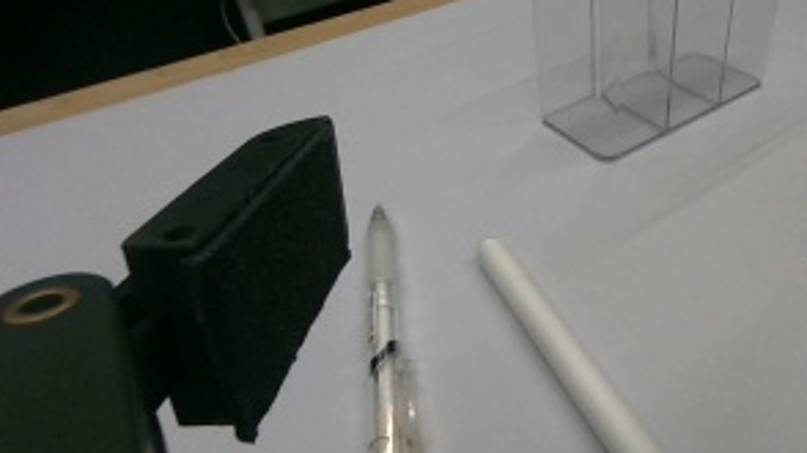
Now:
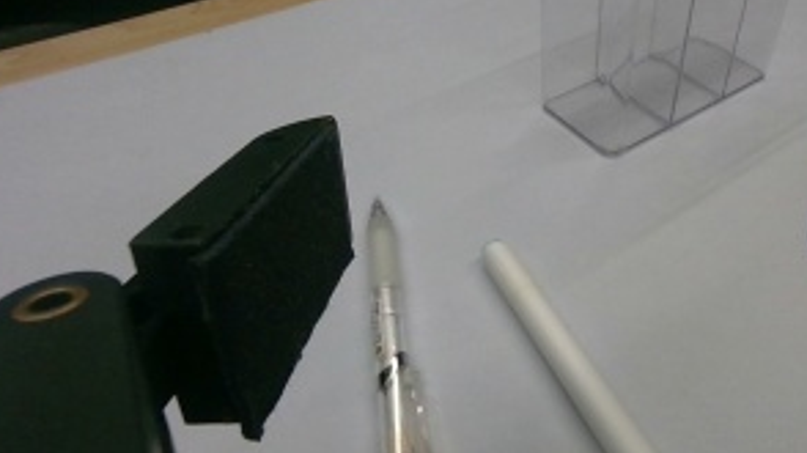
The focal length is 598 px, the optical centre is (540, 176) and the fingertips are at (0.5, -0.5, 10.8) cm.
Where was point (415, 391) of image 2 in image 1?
[407, 378]
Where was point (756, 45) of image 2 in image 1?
[748, 53]
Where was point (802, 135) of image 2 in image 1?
[799, 136]
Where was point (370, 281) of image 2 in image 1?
[367, 278]
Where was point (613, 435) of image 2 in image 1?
[602, 414]
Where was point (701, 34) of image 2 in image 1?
[692, 45]
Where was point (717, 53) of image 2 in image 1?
[711, 64]
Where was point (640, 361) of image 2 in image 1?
[634, 348]
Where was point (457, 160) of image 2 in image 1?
[457, 171]
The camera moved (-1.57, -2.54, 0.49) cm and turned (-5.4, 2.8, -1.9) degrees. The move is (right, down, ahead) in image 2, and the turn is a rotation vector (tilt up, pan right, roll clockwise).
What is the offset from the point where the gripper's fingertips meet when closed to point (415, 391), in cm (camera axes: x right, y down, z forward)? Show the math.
Same point in image 1: (407, 378)
Lens distortion: small
Corrected for the turn = (407, 378) rotated by (5.4, -2.8, 1.9) degrees = (374, 314)
Parallax in y = 314 − 391 = -77 px
Pixels from centre = 314 − 176 = 138 px
Depth = (focal length × move down − pixels from centre × move ahead) / parallax = (598 × (-2.54) − 138 × 0.49) / (-77) = (-1518.92 − 67.62) / (-77) = -1586.54 / (-77) = 20.6 cm
Right of the camera = (x − centre x) × depth / focal length = (415 − 540) × 20.6 / 598 = -4.3 cm
Down from the camera = (y − centre y) × depth / focal length = (391 − 176) × 20.6 / 598 = 7.4 cm
Offset = (right, down, depth) − fingertips = (-4.3, 7.4, 20.6) − (0.5, -0.5, 10.8) = (-4.8, 7.9, 9.8) cm
Between the fingers? no
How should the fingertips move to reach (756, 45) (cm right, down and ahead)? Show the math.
Same point in image 1: (748, 53)
Lens distortion: small
Corrected for the turn = (748, 53) rotated by (5.4, -2.8, 1.9) degrees = (725, 2)
Parallax in y = 2 − 45 = -43 px
Pixels from centre = 2 − 176 = -174 px
Depth = (focal length × move down − pixels from centre × move ahead) / parallax = (598 × (-2.54) − (-174) × 0.49) / (-43) = (-1518.92 − (-85.26)) / (-43) = -1433.66 / (-43) = 33.3 cm
Right of the camera = (x − centre x) × depth / focal length = (756 − 540) × 33.3 / 598 = 12.0 cm
Down from the camera = (y − centre y) × depth / focal length = (45 − 176) × 33.3 / 598 = -7.3 cm
Offset = (right, down, depth) − fingertips = (12.0, -7.3, 33.3) − (0.5, -0.5, 10.8) = (11.5, -6.8, 22.5) cm
Between the fingers? no
